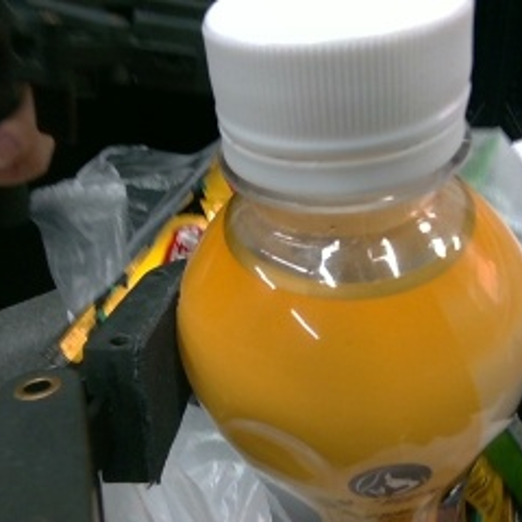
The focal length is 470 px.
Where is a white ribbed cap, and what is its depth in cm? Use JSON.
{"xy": [338, 72], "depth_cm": 5.0}
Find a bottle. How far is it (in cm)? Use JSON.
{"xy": [357, 309], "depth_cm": 6.2}
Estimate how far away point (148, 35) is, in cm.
16.5
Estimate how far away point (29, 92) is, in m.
0.189
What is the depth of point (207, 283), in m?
0.074
